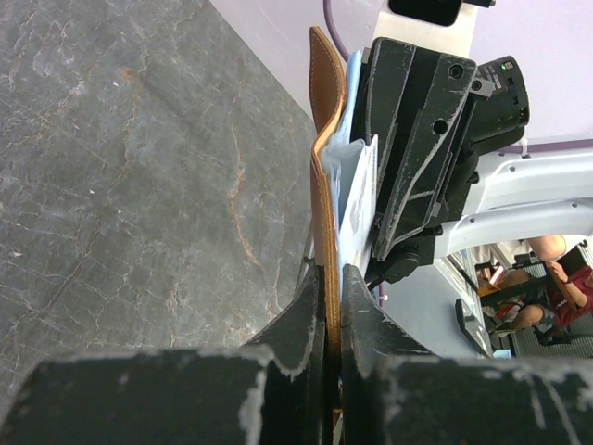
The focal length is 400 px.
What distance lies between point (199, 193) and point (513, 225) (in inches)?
12.78

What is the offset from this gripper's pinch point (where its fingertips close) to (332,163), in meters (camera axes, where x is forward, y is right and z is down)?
(-0.017, -0.003, -0.038)

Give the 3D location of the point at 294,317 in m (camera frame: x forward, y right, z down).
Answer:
(0.094, 0.000, 0.022)

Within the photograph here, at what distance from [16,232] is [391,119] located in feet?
0.79

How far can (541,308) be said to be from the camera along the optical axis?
10.165ft

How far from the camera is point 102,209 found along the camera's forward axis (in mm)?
321

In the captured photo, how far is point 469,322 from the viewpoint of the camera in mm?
794

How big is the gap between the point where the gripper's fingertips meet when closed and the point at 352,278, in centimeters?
2.6

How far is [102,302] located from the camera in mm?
291

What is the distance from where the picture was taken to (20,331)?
0.819 feet

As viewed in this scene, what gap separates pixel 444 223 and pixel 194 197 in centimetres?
25.2

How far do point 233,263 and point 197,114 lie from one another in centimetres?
17.6

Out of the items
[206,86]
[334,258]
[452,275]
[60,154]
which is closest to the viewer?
[334,258]

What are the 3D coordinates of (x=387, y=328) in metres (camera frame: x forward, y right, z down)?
(0.085, 0.020, 0.023)

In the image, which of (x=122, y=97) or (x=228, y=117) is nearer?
(x=122, y=97)

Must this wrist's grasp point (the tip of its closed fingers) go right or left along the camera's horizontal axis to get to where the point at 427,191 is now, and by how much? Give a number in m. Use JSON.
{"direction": "right", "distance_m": 0.063}

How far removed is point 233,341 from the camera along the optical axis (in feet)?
1.17

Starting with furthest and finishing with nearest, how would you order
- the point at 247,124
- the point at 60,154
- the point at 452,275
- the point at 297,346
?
the point at 452,275
the point at 247,124
the point at 60,154
the point at 297,346

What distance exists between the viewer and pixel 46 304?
265mm

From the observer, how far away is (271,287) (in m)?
0.42

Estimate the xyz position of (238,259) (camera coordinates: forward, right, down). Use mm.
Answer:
(407, -56, 36)

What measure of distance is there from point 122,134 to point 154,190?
56 mm

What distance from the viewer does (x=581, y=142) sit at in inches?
13.49

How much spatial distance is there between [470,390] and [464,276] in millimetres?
1009

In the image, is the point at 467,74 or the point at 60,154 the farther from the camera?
the point at 60,154

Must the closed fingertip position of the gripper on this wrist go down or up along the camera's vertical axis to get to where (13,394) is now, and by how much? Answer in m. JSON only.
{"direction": "down", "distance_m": 0.075}

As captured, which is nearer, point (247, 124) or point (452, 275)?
point (247, 124)
